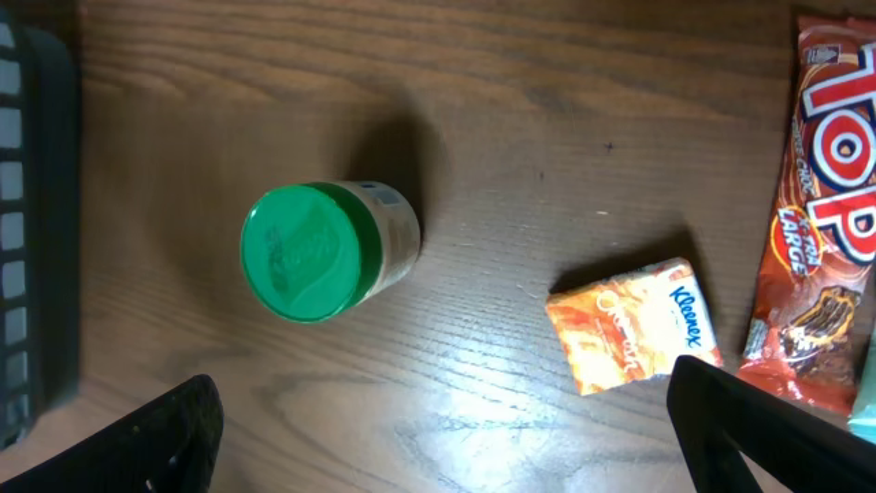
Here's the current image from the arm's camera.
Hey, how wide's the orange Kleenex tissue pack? Around 6.9 cm, I'd say.
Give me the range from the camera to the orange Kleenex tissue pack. The depth is 21.7 cm.
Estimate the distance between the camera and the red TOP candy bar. The camera is 19.3 cm from the red TOP candy bar.
